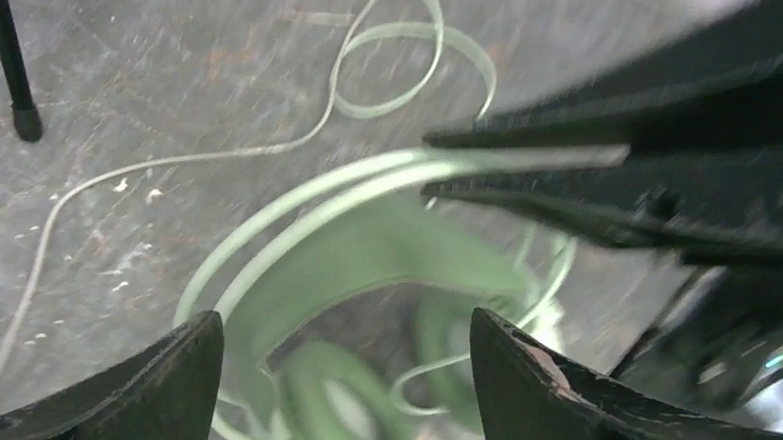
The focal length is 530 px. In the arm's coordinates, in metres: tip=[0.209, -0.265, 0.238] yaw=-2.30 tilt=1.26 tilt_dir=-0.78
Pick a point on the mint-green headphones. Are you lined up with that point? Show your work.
Mint-green headphones: pixel (327, 434)
Spot straight below the gripper: (306, 388)
Gap right in the image ≈ 0.011 m
Gap up in the image ≈ -0.024 m
Image right, in the arm's axes = (cos(yaw), sin(yaw)) = (cos(-2.30), sin(-2.30)) = (-0.666, -0.746)
Image up, in the arm's axes = (-sin(yaw), cos(yaw)) = (0.746, -0.666)
Move = gap right · image right + gap up · image up = 0.011 · (-0.666, -0.746) + (-0.024) · (0.746, -0.666) = (-0.025, 0.008) m
Goal = tip + move = (0.209, -0.265) + (-0.025, 0.008) = (0.184, -0.257) m
Distance to move = √((-0.025)² + 0.008²) = 0.026 m
Lined up (within 0.02 m)? 0.026 ≥ 0.02, so no
